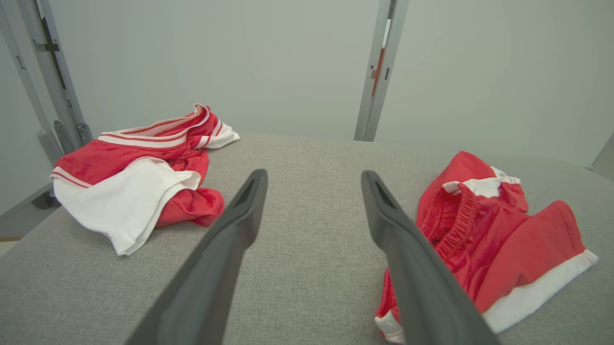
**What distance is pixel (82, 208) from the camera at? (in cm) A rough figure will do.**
about 23 centimetres

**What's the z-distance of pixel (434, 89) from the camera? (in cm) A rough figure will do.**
about 77 centimetres

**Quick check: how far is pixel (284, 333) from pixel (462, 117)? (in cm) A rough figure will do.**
about 90 centimetres

